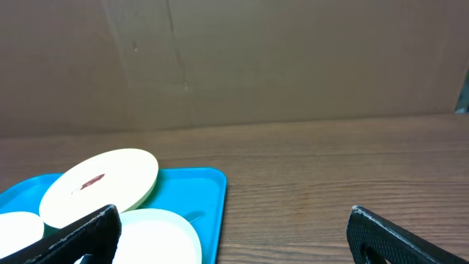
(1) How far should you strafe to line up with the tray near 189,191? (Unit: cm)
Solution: 7.3 cm left
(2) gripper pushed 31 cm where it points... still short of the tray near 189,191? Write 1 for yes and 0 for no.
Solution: 0
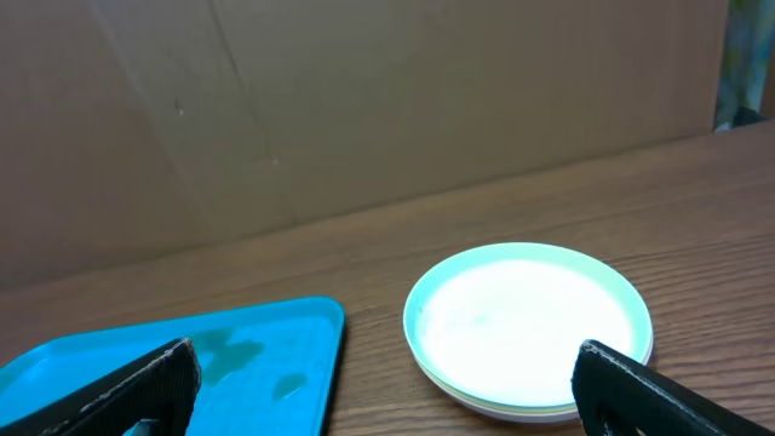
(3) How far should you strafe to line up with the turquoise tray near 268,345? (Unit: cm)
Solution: 11.7 cm left
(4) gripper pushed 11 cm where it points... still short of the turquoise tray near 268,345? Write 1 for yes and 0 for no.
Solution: 1
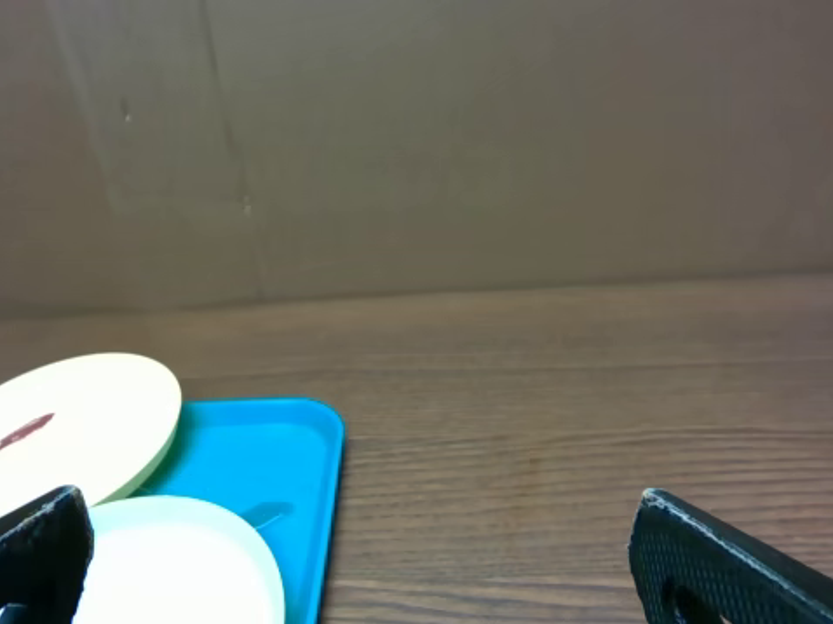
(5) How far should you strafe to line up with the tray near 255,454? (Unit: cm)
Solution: 7.3 cm left
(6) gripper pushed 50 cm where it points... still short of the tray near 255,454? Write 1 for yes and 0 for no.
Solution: 0
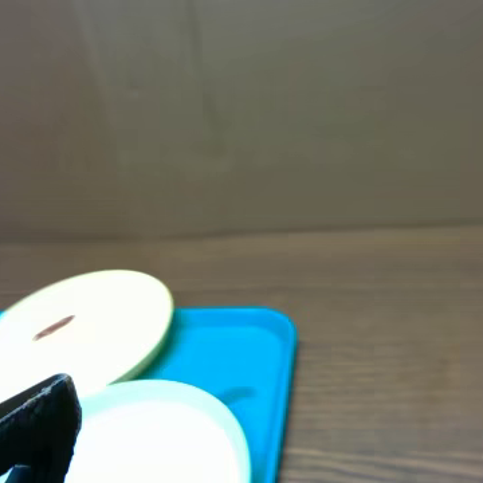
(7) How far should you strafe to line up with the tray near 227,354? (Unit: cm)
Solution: 5.3 cm left
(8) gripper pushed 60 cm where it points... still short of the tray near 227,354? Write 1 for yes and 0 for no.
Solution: 0
